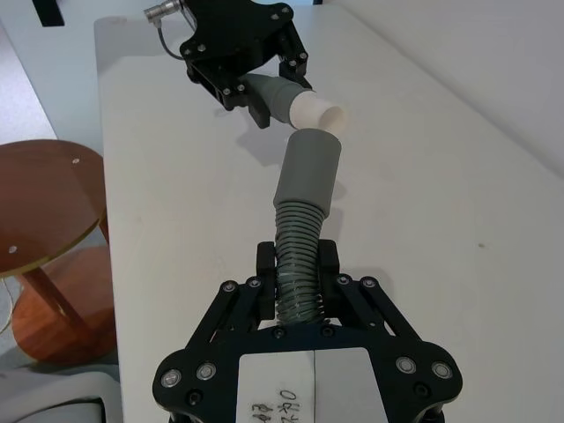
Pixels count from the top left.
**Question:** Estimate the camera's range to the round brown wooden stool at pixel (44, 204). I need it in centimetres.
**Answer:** It's roughly 62.5 cm from the lens.

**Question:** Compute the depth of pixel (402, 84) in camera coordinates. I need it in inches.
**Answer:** I'd estimate 20.6 in.

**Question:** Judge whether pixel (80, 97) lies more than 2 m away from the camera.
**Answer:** no

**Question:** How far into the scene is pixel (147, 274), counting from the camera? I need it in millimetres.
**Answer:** 299 mm, roughly.

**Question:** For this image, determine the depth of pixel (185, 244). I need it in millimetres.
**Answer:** Maybe 325 mm.

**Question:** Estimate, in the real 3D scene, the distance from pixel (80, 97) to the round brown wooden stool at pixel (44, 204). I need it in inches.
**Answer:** Close to 37.5 in.

